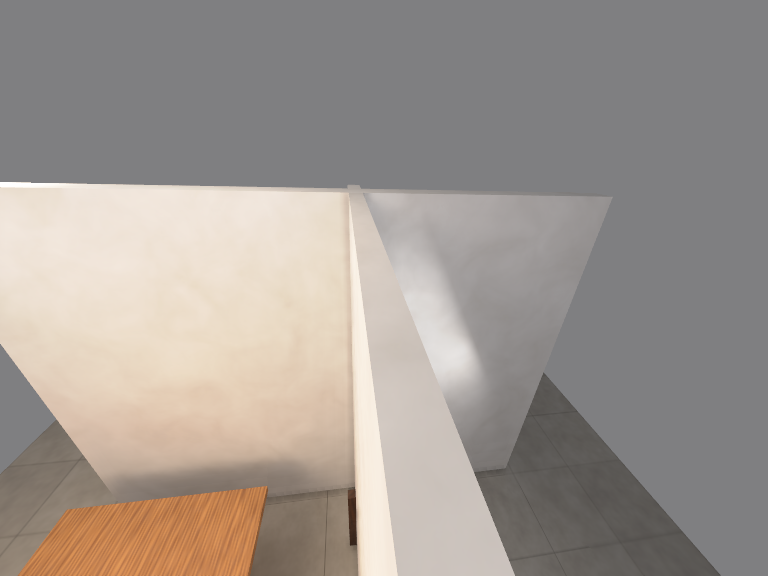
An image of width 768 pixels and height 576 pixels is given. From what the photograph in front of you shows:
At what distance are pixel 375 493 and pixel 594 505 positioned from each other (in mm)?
3419

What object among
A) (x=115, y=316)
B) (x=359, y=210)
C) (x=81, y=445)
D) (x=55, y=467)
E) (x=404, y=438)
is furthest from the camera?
(x=55, y=467)

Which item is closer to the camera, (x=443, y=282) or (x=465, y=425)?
(x=443, y=282)

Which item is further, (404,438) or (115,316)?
(115,316)

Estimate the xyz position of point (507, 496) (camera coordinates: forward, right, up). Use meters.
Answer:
(2.581, 1.136, -1.918)

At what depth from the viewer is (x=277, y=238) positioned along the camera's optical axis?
1.463 m

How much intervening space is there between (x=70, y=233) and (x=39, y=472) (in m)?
2.937

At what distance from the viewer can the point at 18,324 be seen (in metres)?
1.492

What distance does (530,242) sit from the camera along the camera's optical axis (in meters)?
1.670

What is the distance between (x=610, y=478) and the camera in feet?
9.040

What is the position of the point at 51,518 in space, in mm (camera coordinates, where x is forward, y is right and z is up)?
(2314, -2743, -1901)

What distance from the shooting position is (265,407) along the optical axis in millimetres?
2001

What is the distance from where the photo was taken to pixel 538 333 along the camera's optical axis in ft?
6.623

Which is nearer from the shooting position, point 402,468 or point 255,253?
point 402,468

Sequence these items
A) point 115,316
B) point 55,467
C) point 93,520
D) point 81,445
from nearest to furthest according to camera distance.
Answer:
point 115,316 → point 93,520 → point 81,445 → point 55,467

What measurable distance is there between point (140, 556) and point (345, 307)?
5.889 feet

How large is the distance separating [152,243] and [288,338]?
2.794 feet

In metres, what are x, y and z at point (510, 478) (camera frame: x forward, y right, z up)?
(2.722, 1.227, -1.848)

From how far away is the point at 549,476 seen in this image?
2.752 metres

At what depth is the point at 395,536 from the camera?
0.183 meters

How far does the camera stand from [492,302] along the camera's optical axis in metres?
1.837

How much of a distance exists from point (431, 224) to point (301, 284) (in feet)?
2.637

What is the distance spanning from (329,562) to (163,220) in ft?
8.589
